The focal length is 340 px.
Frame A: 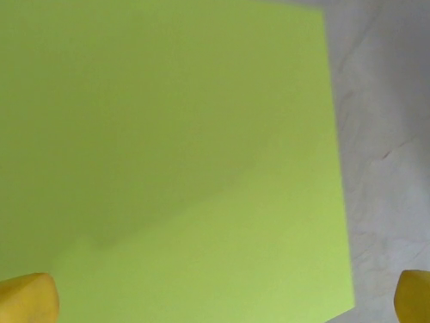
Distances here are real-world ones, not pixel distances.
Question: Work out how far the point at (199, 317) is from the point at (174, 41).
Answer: 0.129 meters

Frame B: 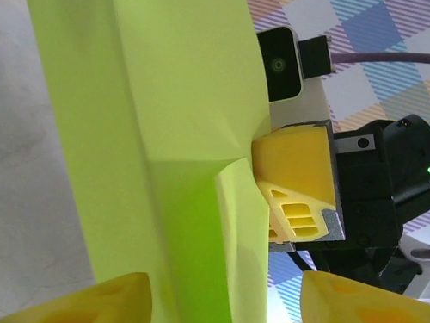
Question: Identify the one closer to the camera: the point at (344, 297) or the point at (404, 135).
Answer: the point at (344, 297)

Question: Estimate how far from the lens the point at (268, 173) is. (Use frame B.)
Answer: 0.122 meters

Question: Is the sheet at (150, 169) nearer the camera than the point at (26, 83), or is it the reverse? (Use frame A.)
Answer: the point at (26, 83)

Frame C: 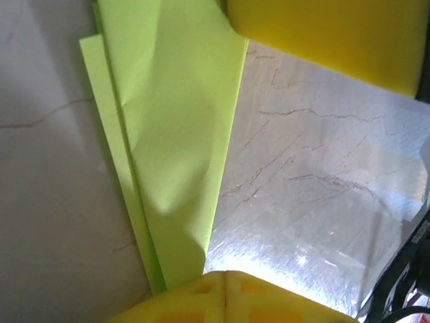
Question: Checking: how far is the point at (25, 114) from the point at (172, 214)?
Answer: 0.038 meters

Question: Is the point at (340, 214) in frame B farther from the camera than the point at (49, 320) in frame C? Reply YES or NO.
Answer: YES

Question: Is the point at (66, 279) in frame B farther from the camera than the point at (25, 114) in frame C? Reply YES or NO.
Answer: YES

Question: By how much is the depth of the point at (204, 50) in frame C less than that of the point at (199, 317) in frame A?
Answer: 0.087 meters

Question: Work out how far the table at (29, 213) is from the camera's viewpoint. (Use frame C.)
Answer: 0.056 meters

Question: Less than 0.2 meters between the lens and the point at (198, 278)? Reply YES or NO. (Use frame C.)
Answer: YES

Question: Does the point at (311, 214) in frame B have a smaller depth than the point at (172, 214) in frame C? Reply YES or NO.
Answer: NO

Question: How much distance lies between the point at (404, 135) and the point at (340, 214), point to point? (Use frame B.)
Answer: 0.137 meters

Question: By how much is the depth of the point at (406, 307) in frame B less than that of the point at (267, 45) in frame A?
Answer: 0.116 meters

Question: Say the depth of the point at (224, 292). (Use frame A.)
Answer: 0.165 meters

